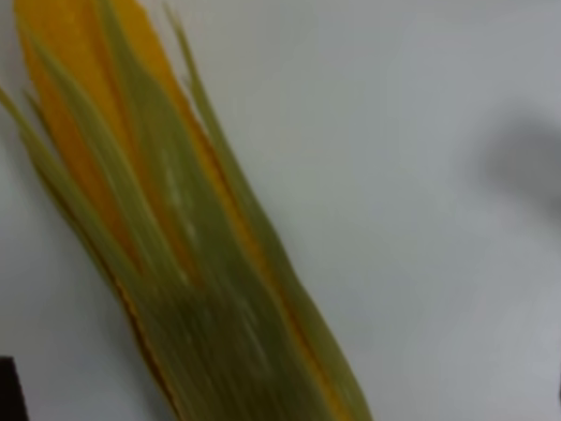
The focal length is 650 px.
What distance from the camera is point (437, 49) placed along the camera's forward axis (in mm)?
214

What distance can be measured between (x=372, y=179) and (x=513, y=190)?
47 mm

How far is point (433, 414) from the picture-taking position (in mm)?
209

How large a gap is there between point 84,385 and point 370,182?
107mm

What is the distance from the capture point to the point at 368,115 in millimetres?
214

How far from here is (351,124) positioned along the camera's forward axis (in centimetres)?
21.4

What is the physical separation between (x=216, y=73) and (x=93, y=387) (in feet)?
0.34

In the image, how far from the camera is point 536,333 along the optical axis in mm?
214

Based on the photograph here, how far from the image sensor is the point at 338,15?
21.4 centimetres

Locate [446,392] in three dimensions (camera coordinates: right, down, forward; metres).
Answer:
(0.053, 0.058, 0.210)

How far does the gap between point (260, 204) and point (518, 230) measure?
8.6cm

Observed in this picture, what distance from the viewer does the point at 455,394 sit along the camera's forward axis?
0.689 ft

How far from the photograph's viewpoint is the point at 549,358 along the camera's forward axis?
215 mm

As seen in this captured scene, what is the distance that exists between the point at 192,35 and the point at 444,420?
0.15 metres

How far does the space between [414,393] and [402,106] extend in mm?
93

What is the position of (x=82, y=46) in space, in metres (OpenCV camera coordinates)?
(-0.054, -0.045, 0.179)

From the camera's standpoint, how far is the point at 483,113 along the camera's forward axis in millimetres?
215

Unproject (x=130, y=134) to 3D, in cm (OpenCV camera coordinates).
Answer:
(-4.1, -2.1, 18.0)
